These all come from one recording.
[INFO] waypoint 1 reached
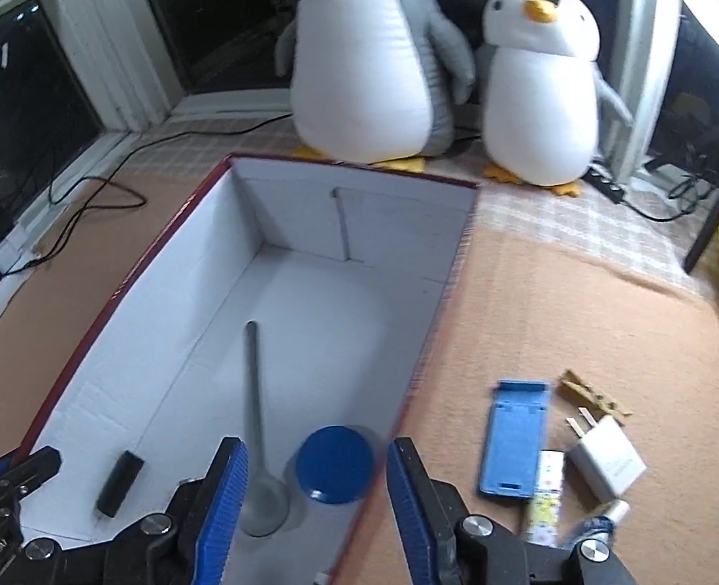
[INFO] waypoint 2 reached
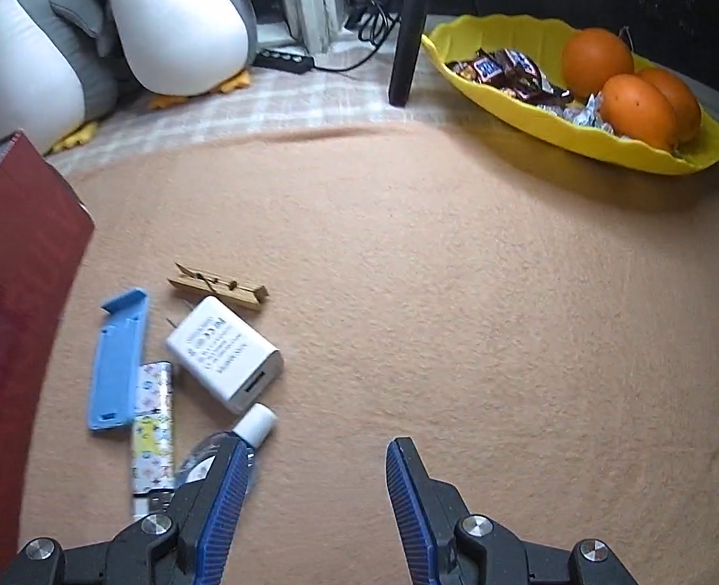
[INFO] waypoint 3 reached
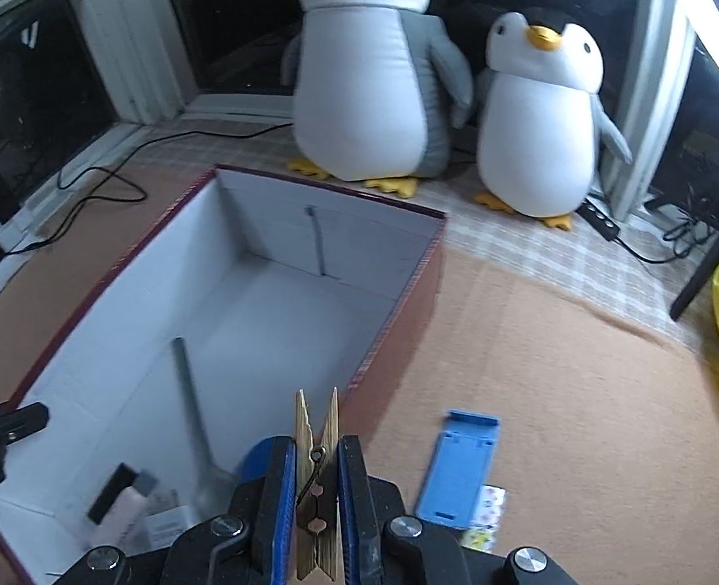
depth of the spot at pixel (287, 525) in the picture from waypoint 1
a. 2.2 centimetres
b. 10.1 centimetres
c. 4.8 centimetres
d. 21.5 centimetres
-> d.
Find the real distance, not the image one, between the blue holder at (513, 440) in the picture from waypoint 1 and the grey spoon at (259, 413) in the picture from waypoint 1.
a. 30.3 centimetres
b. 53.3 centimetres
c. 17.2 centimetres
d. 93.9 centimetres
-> c.
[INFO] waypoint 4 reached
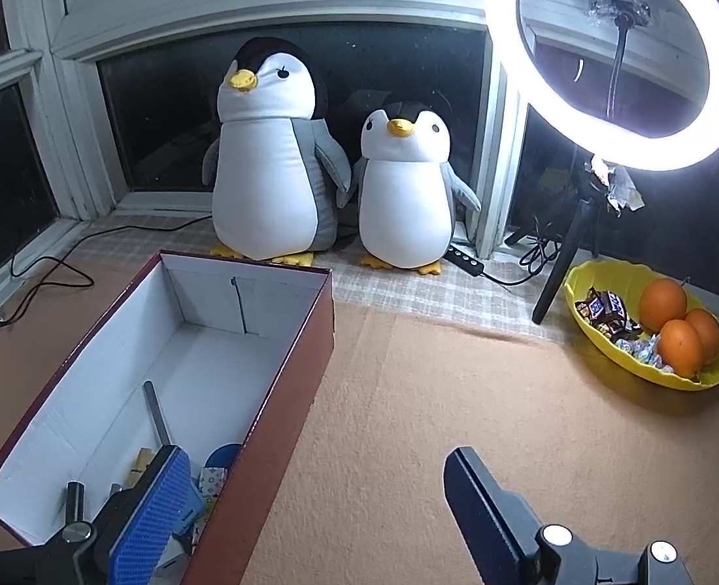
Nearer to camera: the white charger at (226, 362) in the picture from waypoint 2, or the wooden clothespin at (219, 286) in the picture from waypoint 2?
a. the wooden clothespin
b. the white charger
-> b.
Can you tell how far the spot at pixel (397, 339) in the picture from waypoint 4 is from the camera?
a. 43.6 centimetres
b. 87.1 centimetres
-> a.
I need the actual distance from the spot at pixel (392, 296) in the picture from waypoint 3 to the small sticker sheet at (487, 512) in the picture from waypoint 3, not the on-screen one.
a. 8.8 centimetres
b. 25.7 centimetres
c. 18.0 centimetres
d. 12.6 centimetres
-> c.
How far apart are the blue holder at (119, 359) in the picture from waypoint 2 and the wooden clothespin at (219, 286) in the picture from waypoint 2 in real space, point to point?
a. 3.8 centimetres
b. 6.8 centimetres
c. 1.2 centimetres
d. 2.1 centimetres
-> b.
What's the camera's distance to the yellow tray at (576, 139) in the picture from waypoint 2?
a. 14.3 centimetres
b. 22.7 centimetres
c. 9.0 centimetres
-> b.
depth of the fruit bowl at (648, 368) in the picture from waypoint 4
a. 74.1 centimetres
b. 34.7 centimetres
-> b.
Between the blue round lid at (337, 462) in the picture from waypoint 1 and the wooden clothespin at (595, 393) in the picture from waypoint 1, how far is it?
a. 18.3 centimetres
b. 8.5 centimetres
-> a.
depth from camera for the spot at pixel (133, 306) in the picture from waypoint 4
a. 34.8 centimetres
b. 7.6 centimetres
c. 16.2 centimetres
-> a.
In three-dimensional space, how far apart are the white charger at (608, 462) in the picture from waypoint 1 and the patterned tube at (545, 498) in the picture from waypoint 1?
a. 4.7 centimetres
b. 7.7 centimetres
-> a.
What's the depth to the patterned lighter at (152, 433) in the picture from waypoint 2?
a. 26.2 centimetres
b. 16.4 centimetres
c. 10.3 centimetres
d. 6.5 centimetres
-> b.
